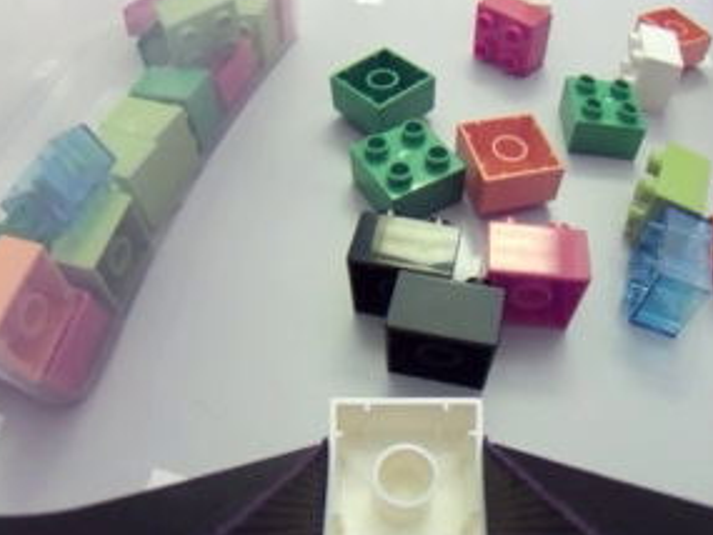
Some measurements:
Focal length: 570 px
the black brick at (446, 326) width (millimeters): 30
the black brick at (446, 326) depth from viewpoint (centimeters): 15
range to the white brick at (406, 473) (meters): 0.11
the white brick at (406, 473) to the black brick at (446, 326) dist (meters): 0.05
